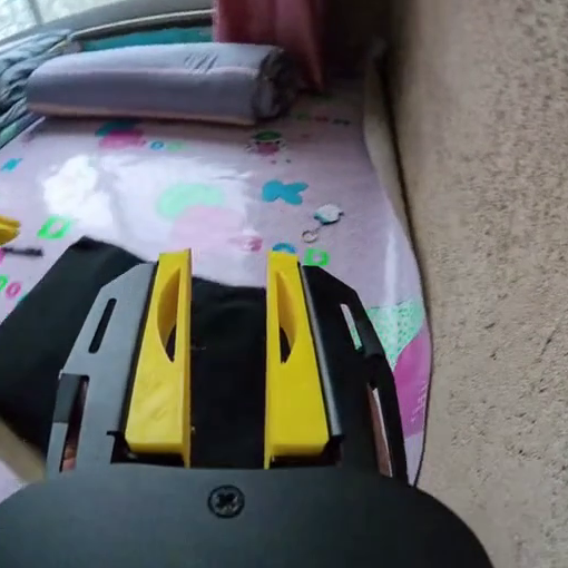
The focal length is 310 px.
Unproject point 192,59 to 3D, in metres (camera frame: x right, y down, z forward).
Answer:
(-0.218, -0.584, 0.662)

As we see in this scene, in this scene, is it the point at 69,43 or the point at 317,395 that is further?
the point at 69,43

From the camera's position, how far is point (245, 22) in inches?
27.85

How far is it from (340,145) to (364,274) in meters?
0.39

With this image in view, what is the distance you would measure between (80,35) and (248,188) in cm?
124.2

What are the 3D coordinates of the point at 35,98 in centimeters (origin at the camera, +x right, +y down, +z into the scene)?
(-86.3, -66.2, 75.4)

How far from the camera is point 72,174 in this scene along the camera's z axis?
0.67m

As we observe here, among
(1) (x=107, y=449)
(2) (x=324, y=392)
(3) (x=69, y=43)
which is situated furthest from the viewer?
(3) (x=69, y=43)

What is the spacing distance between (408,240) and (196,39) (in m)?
1.04

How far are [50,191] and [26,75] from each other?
66.8 cm

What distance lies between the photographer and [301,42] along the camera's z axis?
732 mm

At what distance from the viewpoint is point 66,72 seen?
702 millimetres

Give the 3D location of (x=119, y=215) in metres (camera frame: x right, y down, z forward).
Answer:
(-0.329, -0.137, 0.563)

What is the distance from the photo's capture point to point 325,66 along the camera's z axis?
82.7cm

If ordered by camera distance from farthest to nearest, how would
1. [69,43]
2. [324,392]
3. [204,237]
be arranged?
1. [69,43]
2. [204,237]
3. [324,392]

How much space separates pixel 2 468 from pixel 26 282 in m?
0.35

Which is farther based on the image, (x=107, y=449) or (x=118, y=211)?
(x=118, y=211)

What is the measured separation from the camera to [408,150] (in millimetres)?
546

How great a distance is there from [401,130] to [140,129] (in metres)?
0.70

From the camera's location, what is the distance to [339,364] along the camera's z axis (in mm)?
81

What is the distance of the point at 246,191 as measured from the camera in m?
0.60

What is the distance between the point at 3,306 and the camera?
444mm
